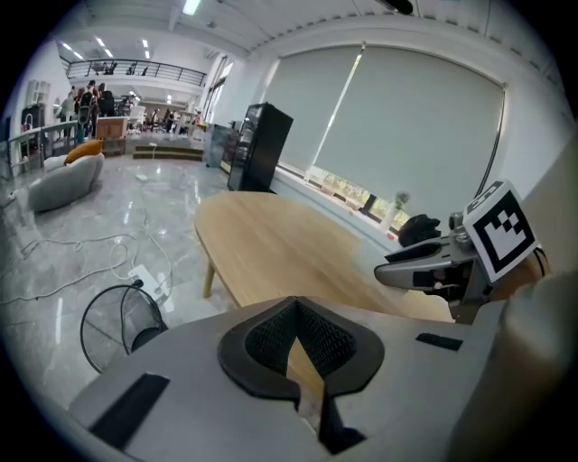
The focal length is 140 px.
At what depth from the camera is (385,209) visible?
1.28 metres

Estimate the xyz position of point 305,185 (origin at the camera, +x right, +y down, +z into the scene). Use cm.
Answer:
(14.8, -50.3, 151.4)

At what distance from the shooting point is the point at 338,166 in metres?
1.43

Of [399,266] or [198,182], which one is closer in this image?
[399,266]

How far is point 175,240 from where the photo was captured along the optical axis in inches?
26.87

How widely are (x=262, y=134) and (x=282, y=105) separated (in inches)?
48.77

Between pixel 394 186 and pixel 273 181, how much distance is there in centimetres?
146.6

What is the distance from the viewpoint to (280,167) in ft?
6.85

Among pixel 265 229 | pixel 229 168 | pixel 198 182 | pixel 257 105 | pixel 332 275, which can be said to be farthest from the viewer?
pixel 229 168

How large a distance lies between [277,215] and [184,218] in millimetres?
893

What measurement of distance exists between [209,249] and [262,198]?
1.038 ft

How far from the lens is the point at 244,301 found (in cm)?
15.9

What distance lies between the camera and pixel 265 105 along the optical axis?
3.289ft

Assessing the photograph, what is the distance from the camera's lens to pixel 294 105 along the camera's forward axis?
63.79 inches

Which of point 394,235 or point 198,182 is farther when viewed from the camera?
point 198,182

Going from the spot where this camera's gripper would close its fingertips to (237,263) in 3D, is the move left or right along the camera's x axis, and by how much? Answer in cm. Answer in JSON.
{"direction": "left", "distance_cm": 9.7}

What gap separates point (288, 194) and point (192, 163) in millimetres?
2054

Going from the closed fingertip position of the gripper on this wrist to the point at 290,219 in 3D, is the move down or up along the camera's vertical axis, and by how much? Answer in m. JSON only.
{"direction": "up", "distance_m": 0.083}

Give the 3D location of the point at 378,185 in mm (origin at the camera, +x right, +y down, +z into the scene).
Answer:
(854, -436, 1191)

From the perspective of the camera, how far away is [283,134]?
1.32 meters

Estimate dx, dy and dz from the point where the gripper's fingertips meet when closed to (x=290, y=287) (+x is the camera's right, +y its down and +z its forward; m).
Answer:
(-0.012, 0.040, 0.098)

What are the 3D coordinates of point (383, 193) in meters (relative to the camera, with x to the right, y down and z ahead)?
(0.890, -0.352, 1.177)

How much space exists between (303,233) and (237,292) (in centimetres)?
24.9

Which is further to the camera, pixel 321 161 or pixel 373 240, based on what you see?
pixel 321 161

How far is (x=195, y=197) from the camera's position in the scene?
3.878 ft

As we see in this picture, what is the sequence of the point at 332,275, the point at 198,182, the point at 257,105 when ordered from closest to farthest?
the point at 332,275 → the point at 257,105 → the point at 198,182

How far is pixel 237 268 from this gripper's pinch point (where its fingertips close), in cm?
13.1
